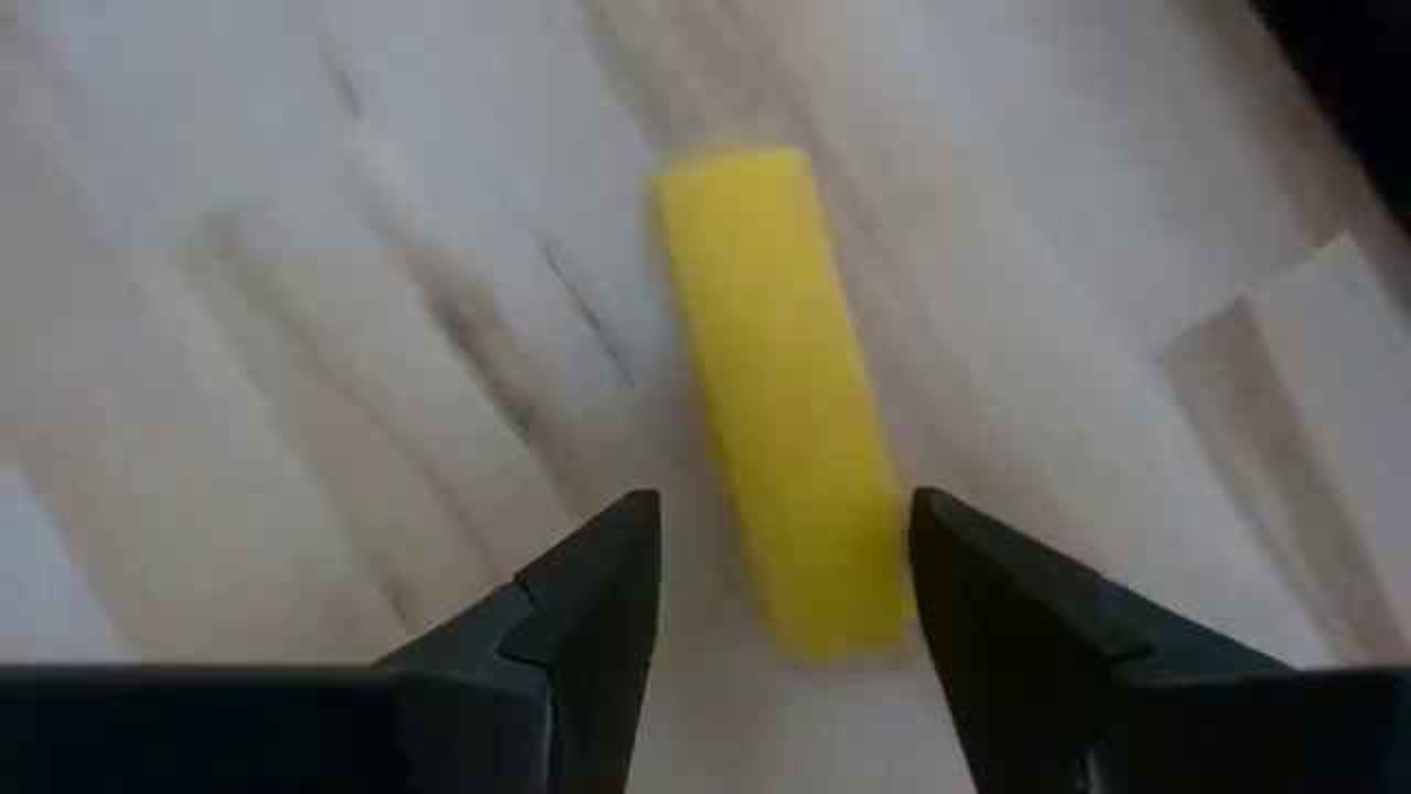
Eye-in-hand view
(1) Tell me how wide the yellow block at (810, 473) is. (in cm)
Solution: 2.5 cm
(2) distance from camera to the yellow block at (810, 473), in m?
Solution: 0.110 m
